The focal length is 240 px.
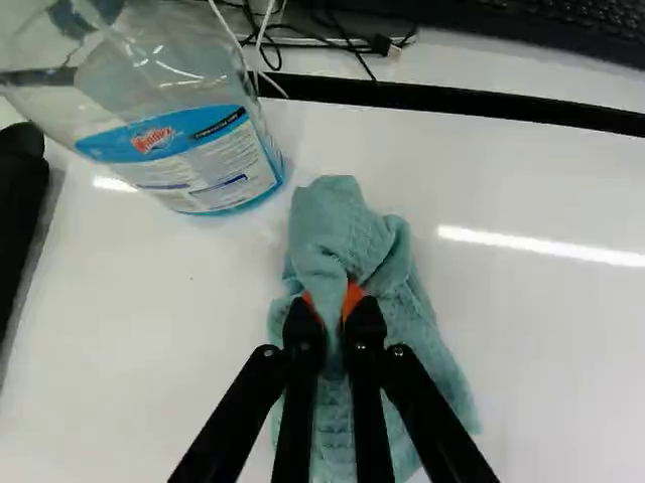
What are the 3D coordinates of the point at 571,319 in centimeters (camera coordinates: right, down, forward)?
(20.8, 6.0, 20.4)

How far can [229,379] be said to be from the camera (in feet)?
0.66

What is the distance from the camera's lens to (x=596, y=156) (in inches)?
9.22

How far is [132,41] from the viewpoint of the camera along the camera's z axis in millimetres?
96

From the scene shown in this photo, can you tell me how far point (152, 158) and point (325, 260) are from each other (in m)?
0.11

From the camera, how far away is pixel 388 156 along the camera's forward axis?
0.785ft

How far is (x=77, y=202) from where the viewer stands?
0.24 metres

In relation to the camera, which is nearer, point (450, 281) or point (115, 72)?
point (115, 72)

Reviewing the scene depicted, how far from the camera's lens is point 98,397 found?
20.0cm

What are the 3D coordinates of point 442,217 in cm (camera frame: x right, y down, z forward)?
(10.4, -3.1, 22.5)

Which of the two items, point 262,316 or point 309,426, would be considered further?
point 262,316

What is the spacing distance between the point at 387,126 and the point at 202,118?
0.601 ft

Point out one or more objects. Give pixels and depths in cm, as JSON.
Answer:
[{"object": "bottle", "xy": [186, 130], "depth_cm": 12.7}, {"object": "table", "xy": [151, 333], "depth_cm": 21.1}, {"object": "towel", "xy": [348, 232], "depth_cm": 15.1}]

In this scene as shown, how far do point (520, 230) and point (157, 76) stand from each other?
0.28 meters

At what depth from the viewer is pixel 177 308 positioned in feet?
0.70

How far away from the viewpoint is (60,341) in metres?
0.21

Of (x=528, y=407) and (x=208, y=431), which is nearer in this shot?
(x=208, y=431)

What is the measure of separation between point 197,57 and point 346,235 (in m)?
0.12
